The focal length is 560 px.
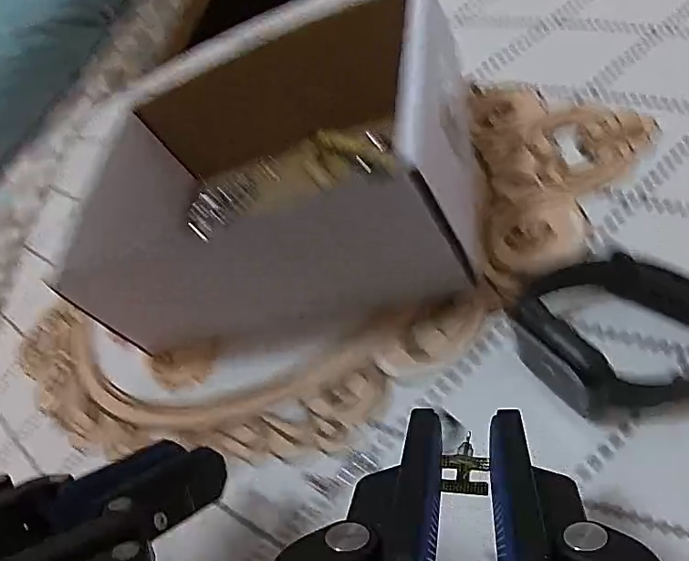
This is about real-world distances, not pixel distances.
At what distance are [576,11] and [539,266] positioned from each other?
16.7 centimetres

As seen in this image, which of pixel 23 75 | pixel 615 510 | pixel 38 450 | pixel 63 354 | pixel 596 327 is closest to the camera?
pixel 615 510

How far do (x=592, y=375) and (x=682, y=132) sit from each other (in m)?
0.126

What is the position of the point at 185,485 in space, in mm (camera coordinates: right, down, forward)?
(-50, 61, 159)

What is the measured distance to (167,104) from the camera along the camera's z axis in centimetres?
28.6

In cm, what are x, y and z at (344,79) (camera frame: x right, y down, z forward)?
(-0.3, -9.8, 26.6)

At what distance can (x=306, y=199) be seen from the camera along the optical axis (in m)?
0.169

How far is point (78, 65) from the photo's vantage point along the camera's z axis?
23.02 inches

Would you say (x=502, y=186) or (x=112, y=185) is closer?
(x=502, y=186)

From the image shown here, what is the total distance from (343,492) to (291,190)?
15.5 cm

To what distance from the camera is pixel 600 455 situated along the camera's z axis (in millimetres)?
154

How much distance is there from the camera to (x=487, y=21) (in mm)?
293

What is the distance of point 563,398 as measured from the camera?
0.169m

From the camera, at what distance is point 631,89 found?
0.220 meters

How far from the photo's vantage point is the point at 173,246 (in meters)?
0.194

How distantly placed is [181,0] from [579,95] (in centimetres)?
69.9

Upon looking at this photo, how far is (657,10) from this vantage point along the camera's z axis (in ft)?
0.781

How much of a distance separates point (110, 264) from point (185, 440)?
0.084 metres

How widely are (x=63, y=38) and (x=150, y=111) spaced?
380 mm

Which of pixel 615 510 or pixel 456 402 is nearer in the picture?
pixel 615 510

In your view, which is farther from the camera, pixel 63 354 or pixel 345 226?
pixel 63 354

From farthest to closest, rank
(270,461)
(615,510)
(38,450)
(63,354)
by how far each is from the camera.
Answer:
(63,354) > (38,450) > (270,461) > (615,510)

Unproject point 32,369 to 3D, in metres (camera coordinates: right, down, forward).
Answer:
(-0.214, 0.057, 0.335)
